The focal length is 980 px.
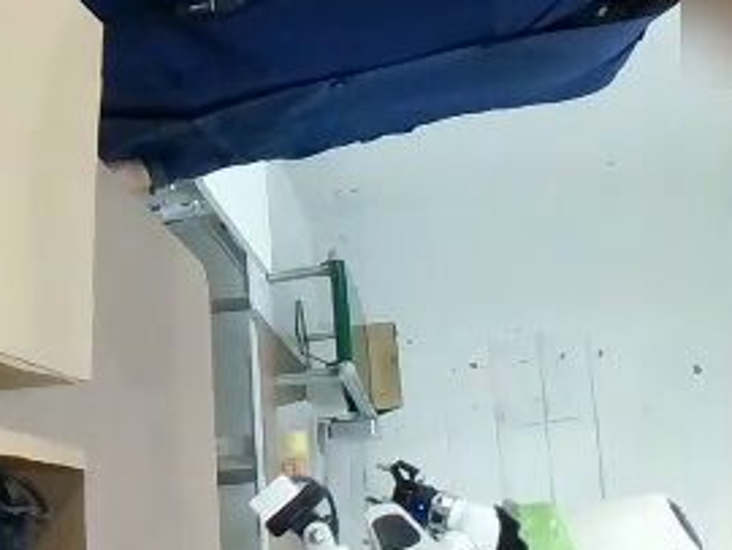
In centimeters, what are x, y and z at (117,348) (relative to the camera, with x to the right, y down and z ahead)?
(-22.8, 6.8, 88.4)

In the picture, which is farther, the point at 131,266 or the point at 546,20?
the point at 131,266

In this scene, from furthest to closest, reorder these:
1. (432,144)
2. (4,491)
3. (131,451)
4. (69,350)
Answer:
(432,144)
(131,451)
(69,350)
(4,491)

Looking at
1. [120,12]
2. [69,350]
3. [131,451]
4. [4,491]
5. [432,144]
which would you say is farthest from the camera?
[432,144]

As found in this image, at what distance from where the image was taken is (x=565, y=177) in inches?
150.97

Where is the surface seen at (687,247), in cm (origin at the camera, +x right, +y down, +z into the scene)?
(125.6, -10.3, 369.7)

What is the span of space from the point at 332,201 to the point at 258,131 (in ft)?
9.864

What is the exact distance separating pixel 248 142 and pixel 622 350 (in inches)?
115.00

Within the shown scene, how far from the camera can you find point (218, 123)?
87.5 centimetres

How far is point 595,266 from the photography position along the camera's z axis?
146.58 inches

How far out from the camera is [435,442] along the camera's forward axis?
3.622 meters

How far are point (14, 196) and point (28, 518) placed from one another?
16.6cm

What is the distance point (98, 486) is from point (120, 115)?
0.333 metres

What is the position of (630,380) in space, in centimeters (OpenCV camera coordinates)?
(99.7, 39.0, 358.8)

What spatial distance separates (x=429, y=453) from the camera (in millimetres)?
3611

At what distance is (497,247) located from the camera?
380.2 centimetres

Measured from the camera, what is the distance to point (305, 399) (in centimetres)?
239.3

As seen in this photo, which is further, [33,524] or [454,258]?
[454,258]

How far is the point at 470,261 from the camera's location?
3803mm

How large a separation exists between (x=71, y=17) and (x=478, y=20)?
1.243ft

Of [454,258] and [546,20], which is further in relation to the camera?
[454,258]

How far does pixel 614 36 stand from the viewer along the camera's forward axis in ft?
2.893

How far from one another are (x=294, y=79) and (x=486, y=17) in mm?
176
